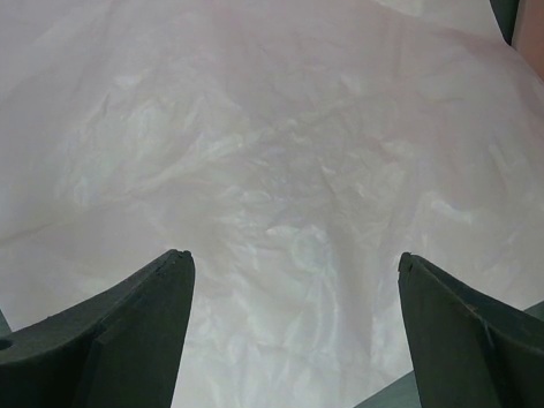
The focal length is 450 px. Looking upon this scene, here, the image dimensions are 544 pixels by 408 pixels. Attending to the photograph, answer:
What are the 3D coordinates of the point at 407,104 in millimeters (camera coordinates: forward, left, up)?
(457, -140, 103)

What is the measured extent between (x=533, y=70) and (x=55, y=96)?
46.4 centimetres

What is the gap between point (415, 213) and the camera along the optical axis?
442 millimetres

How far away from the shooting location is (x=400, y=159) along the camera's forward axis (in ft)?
1.47

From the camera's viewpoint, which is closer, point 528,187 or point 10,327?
point 10,327

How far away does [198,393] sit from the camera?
1.299 ft

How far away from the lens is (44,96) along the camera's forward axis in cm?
39.5

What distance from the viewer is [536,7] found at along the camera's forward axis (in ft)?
1.58

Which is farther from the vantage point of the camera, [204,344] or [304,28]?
[304,28]

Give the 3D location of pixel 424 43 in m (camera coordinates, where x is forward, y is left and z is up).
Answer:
(0.469, -0.162, 0.171)

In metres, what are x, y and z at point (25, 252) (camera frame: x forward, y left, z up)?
(0.381, 0.200, -0.040)

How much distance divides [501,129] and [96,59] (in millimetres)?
394

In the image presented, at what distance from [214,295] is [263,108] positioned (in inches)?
7.03

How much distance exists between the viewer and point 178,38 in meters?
0.42

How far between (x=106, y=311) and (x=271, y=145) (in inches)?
13.60

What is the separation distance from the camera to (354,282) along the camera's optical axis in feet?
1.41

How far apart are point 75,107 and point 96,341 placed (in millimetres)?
361

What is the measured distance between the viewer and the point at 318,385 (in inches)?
16.32

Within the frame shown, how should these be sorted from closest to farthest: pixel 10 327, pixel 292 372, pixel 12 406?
pixel 12 406 → pixel 10 327 → pixel 292 372

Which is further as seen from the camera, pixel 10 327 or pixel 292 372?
pixel 292 372

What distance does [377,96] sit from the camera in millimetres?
455

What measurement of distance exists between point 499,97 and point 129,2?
372 millimetres

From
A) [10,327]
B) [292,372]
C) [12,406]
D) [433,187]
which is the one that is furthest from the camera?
[433,187]
